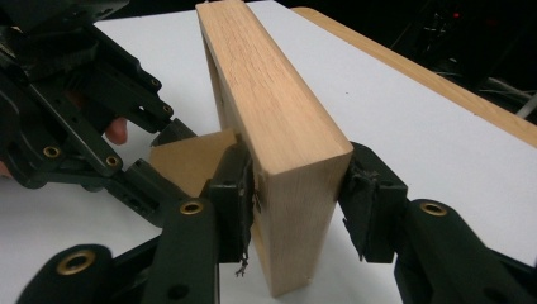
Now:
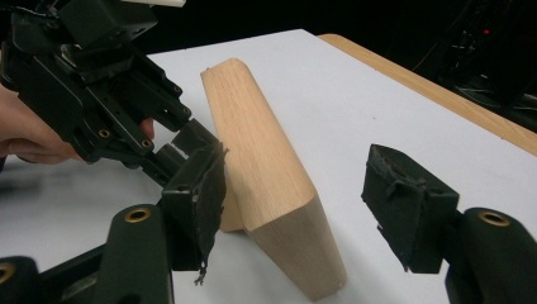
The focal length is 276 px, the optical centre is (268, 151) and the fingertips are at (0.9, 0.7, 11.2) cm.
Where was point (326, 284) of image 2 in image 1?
[296, 278]
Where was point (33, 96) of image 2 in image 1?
out of view
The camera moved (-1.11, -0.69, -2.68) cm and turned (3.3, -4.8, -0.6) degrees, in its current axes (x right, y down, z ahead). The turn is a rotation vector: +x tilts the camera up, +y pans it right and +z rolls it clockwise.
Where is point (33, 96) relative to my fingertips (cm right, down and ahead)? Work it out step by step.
Match in image 1: out of view, so can't triangulate
Depth ≈ 14.0 cm
Right of the camera = (x - centre x) × depth / focal length = (33 - 268) × 14.0 / 276 = -11.9 cm
Down from the camera = (y - centre y) × depth / focal length = (96 - 151) × 14.0 / 276 = -2.8 cm
Offset = (right, down, depth) - fingertips = (-11.9, -2.8, 14.0) - (0.9, 0.7, 11.2) = (-12.8, -3.5, 2.8) cm
Between the fingers? no
